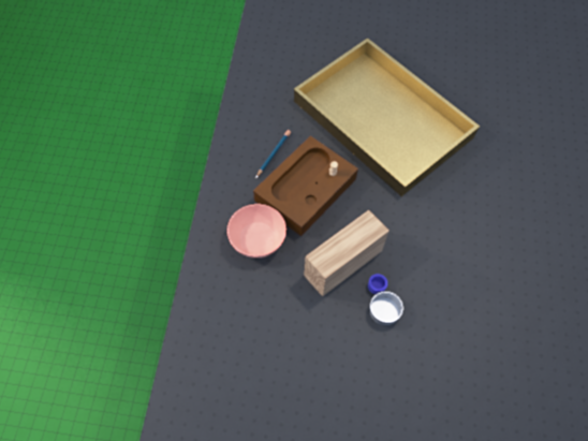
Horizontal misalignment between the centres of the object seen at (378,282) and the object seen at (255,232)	24.6 centimetres
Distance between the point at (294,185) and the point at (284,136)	13.3 centimetres
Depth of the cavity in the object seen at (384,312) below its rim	2.3 centimetres
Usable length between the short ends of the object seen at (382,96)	31.3 centimetres
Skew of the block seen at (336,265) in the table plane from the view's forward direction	49 deg
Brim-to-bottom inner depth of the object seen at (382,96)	3.3 centimetres
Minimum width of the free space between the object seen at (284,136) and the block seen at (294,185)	3.1 centimetres
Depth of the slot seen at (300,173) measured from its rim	1.5 centimetres
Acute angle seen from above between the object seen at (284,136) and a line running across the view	60 deg
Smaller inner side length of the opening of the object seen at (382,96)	20.7 centimetres
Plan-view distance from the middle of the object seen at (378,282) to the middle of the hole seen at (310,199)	20.5 centimetres
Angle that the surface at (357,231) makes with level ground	0 deg
